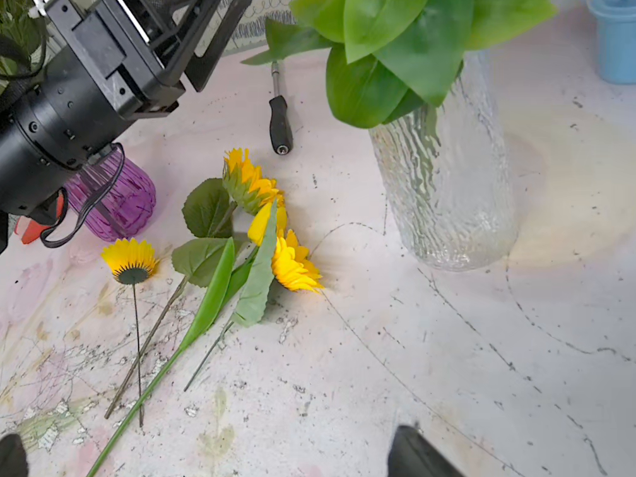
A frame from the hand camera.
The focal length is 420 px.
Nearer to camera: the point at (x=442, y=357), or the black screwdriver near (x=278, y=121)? That would be the point at (x=442, y=357).
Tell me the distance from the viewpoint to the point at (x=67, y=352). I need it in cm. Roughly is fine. Depth: 47 centimeters.
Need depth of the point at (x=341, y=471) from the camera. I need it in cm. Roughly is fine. Depth: 32 centimeters.
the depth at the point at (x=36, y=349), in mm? The depth is 490 millimeters.
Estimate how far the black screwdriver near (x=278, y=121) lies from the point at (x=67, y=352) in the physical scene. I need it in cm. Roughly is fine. The distance is about 37 centimeters.
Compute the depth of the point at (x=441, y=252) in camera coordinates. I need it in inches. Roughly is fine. Its depth is about 14 inches.
